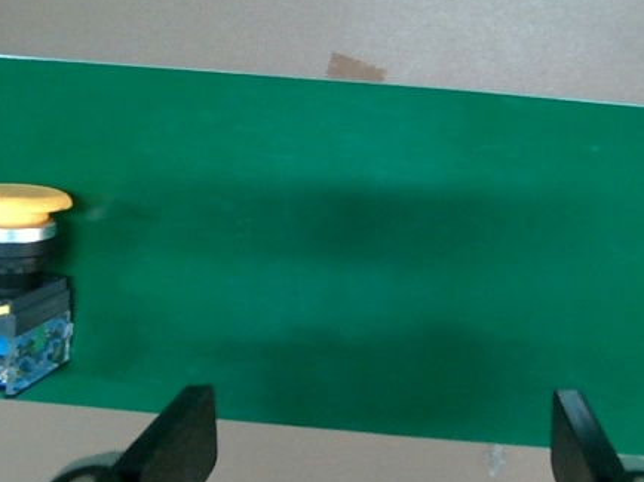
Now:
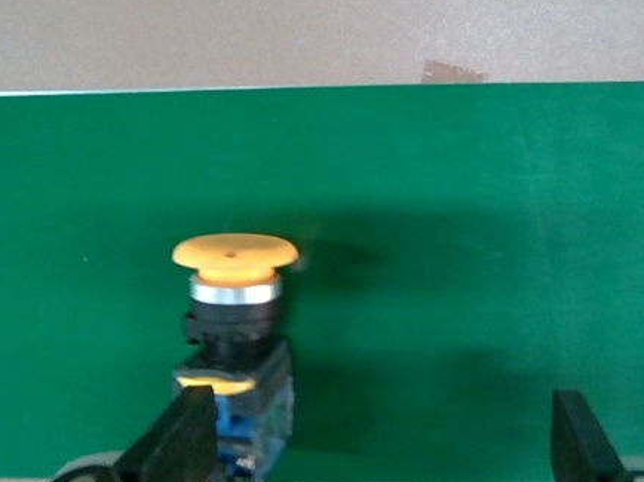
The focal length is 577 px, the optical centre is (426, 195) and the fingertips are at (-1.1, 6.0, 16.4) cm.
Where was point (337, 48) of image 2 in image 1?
[254, 34]
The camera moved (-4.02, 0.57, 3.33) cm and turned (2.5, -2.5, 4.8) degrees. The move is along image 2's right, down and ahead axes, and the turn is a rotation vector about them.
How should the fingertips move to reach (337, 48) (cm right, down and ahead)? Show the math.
Match in image 1: (254, 34)
Lens distortion: small
Corrected for the turn = (254, 34) rotated by (-2.5, 2.5, -4.8) degrees = (271, 76)
Disparity in x = 271 - 337 = -66 px
Pixels from centre = 271 - 426 = -155 px
Depth = (focal length * move right - pixels from centre * move ahead) / disparity = (577 * (-4.02) - (-155) * 3.33) / (-66) = (-2319.54 - (-516.15)) / (-66) = -1803.39 / (-66) = 27.3 cm
Right of the camera = (x - centre x) * depth / focal length = (337 - 426) * 27.3 / 577 = -4.2 cm
Down from the camera = (y - centre y) * depth / focal length = (48 - 195) * 27.3 / 577 = -7.0 cm
Offset = (right, down, depth) - fingertips = (-4.2, -7.0, 27.3) - (-1.1, 6.0, 16.4) = (-3.1, -13.0, 10.9) cm
Is that point where the fingertips would close? no
